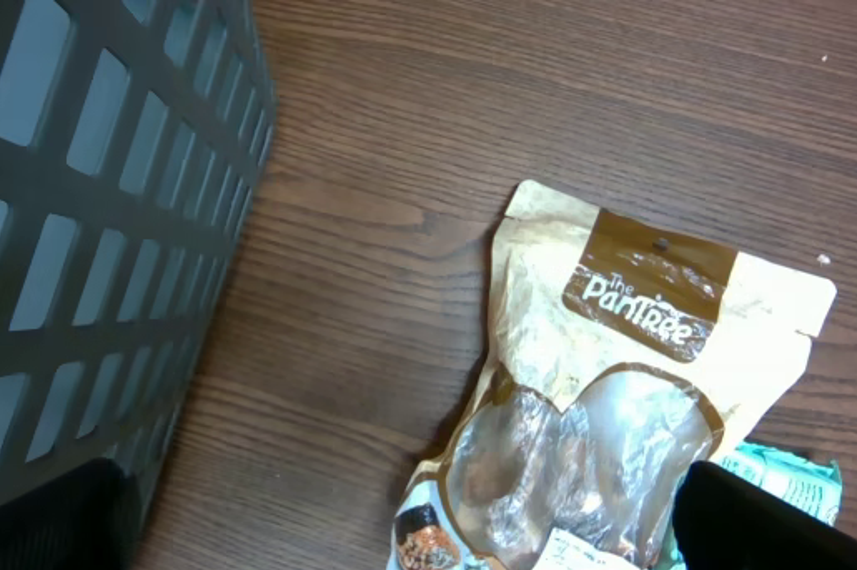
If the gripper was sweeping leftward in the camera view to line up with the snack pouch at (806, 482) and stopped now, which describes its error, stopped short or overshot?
overshot
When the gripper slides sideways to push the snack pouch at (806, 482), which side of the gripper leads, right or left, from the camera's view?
right
